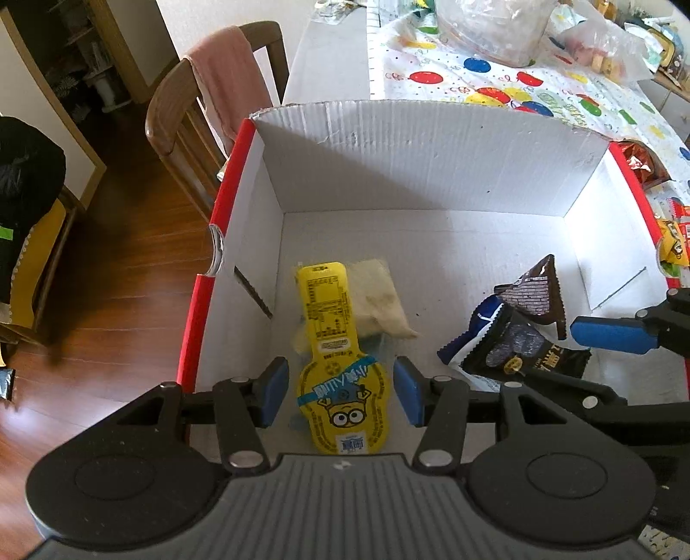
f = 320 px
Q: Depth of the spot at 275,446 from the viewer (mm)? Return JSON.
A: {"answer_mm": 196}
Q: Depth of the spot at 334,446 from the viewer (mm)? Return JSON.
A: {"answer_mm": 176}
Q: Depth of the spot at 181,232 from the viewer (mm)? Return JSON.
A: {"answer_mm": 1236}
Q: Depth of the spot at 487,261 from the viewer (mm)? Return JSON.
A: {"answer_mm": 245}
